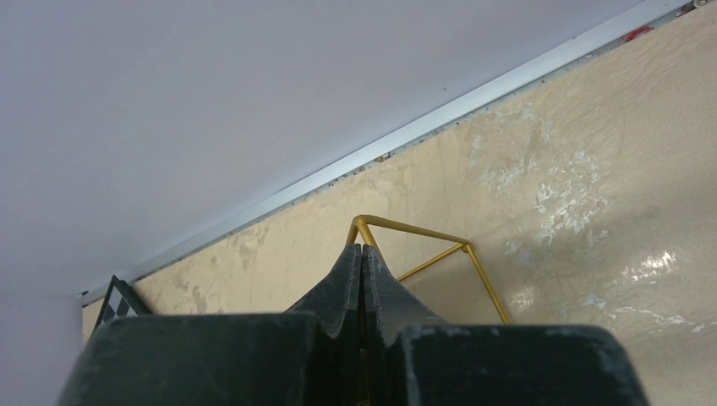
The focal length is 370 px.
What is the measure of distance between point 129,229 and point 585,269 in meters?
0.578

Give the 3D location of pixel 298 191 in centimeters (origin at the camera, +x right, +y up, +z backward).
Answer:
(-9.0, 2.2, -49.7)

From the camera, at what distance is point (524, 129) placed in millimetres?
350

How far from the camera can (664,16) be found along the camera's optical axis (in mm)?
308

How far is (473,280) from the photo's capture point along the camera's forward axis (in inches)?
14.00

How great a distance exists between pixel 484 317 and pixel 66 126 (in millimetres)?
401

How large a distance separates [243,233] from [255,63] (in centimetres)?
31.0

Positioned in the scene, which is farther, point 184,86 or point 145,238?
point 145,238

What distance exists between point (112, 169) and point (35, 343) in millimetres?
629

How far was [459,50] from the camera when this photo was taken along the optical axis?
32.8cm

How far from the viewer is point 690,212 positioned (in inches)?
10.92

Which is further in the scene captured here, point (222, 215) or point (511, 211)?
point (222, 215)

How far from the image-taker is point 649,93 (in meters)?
0.301

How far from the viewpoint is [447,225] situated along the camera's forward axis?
37.7 centimetres

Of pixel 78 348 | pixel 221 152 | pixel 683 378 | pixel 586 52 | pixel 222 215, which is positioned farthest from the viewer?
pixel 78 348

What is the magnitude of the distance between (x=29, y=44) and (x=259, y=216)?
0.329 m

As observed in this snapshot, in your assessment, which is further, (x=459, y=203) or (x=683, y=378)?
(x=459, y=203)

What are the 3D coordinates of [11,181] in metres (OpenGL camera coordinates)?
(-0.346, 0.026, -0.355)

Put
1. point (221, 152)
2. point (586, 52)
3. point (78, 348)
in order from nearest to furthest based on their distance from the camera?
point (586, 52) → point (221, 152) → point (78, 348)

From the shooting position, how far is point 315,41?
0.279m

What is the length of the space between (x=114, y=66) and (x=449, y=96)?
0.305 metres

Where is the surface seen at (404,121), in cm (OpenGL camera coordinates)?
(4.5, 10.0, -42.3)

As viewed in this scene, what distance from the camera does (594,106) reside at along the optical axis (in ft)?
1.053
